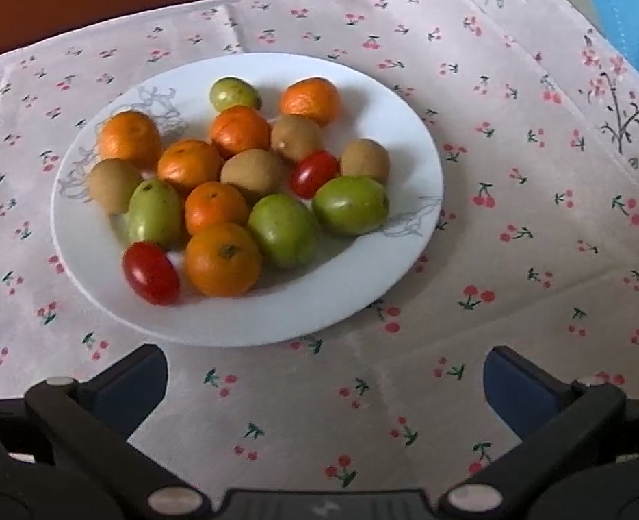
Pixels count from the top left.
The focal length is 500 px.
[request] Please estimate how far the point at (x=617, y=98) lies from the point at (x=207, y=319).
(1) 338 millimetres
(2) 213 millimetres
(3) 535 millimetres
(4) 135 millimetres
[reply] 2
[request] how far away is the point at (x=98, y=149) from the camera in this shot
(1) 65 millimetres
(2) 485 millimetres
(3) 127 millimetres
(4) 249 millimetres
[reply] 4
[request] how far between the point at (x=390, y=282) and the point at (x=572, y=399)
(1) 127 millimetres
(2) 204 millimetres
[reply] 1
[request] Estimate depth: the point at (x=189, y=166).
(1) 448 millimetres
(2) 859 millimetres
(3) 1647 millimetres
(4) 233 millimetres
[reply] 4
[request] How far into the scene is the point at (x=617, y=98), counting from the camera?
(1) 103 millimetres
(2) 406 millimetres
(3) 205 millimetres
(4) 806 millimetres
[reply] 3
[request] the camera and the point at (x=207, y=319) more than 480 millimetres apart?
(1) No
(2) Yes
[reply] 1
